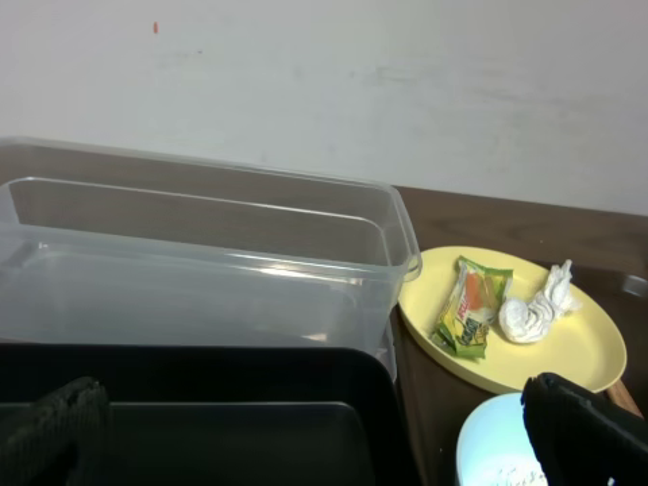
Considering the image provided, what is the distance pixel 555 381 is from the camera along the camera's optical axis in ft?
0.284

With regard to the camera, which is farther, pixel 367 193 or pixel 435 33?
pixel 435 33

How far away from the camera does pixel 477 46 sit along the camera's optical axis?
0.529 meters

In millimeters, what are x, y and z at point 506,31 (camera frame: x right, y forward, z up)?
(217, 521, 251)

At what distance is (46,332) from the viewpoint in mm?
296

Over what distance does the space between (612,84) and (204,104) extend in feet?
1.694

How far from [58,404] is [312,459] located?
203 millimetres

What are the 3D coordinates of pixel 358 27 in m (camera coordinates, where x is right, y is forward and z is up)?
(0.041, 0.519, 0.255)

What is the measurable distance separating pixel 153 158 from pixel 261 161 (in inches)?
9.74

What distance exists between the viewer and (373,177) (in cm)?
61.6

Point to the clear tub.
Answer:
(149, 257)

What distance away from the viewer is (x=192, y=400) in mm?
275

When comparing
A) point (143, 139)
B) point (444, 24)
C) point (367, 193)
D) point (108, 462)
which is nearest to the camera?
point (108, 462)

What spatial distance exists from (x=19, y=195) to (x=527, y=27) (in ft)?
1.857

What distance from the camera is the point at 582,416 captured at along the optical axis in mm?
74

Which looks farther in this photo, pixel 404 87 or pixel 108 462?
pixel 404 87

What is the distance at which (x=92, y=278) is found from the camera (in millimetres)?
265

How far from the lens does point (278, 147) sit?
1.949ft
